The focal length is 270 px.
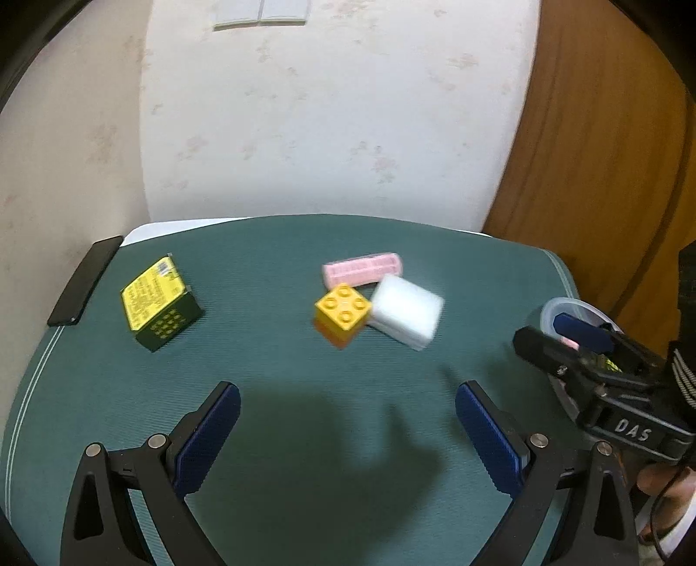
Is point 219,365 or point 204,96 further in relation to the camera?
point 204,96

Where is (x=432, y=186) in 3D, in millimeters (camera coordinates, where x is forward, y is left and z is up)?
(537, -175, 263)

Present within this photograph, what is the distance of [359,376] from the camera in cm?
20.1

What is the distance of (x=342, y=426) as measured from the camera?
0.572 feet

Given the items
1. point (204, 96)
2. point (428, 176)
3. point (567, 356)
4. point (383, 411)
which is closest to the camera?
point (567, 356)

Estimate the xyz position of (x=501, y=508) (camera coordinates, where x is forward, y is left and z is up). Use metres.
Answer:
(0.136, -0.110, -0.149)

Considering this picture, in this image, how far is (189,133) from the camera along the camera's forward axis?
1.130 ft

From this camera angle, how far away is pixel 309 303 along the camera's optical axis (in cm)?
23.3

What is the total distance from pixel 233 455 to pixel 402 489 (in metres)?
0.113

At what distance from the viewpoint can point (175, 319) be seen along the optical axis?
186mm

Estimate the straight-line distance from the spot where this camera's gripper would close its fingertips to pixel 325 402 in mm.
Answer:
66

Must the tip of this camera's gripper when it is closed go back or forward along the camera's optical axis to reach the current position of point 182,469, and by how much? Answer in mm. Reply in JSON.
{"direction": "back", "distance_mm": 74}

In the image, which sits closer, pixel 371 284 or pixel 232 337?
pixel 232 337

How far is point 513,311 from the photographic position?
10.50 inches

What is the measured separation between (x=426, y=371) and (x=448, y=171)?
48.8 cm

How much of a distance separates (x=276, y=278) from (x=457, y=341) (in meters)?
0.176

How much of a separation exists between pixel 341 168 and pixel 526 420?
1.618 ft

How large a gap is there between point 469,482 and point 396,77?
0.582 meters

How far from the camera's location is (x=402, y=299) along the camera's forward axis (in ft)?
0.711

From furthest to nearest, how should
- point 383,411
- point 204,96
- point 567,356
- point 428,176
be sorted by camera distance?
point 428,176 → point 204,96 → point 383,411 → point 567,356

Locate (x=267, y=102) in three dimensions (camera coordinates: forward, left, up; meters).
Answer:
(0.351, 0.144, 0.349)

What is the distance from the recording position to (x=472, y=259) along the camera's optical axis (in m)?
0.303

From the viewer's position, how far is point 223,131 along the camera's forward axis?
14.36 inches

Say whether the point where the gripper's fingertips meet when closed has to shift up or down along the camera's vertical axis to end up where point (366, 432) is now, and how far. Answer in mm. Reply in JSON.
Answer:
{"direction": "down", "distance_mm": 52}

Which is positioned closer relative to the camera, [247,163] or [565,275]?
[565,275]

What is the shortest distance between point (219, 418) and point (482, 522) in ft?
0.604

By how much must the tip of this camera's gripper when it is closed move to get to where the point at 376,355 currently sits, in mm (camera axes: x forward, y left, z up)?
(83, -19, -5)
